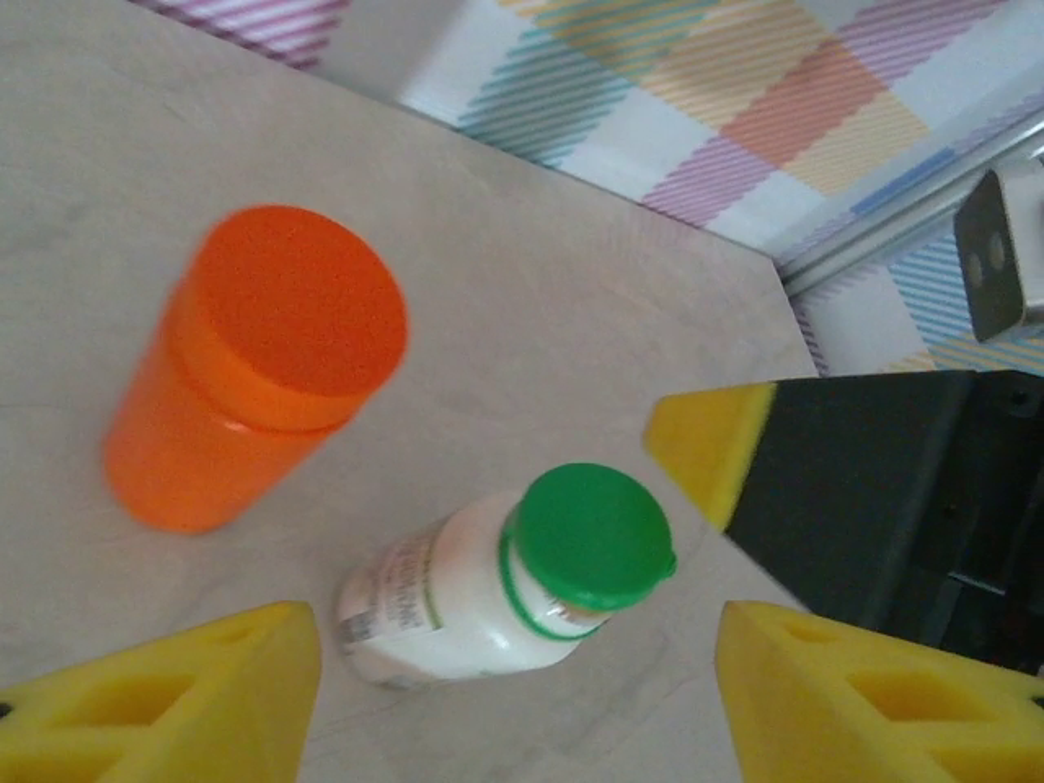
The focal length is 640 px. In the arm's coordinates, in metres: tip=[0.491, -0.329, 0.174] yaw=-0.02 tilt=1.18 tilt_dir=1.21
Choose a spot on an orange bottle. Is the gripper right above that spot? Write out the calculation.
Orange bottle: at (281, 333)
Spot straight below the gripper: (201, 733)
Error right in the image ≈ -0.034 m (as if seen from straight overhead; perspective puts the point's pixel right of the landing spot)
Error up in the image ≈ 0.062 m
Image right, in the arm's axes = (cos(yaw), sin(yaw)) = (cos(-0.02), sin(-0.02)) = (1.000, -0.020)
Image up, in the arm's axes = (-sin(yaw), cos(yaw)) = (0.020, 1.000)
Move = error right × image right + error up × image up = -0.034 × (1.000, -0.020) + 0.062 × (0.020, 1.000) = (-0.033, 0.063) m
Goal = tip + move = (0.491, -0.329) + (-0.033, 0.063) = (0.458, -0.266) m
Length of the move = √((-0.033)² + 0.063²) = 0.071 m
Lined up (within 0.02 m)? 0.071 ≥ 0.02, so no
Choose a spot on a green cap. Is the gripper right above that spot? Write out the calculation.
Green cap: at (592, 530)
Spot straight below the gripper: (201, 733)
Error right in the image ≈ 0.048 m
Error up in the image ≈ 0.038 m
Image right, in the arm's axes = (cos(yaw), sin(yaw)) = (cos(-0.02), sin(-0.02)) = (1.000, -0.020)
Image up, in the arm's axes = (-sin(yaw), cos(yaw)) = (0.020, 1.000)
Move = error right × image right + error up × image up = 0.048 × (1.000, -0.020) + 0.038 × (0.020, 1.000) = (0.049, 0.037) m
Goal = tip + move = (0.491, -0.329) + (0.049, 0.037) = (0.540, -0.292) m
Length of the move = √(0.049² + 0.037²) = 0.061 m
Lined up (within 0.02 m)? 0.061 ≥ 0.02, so no
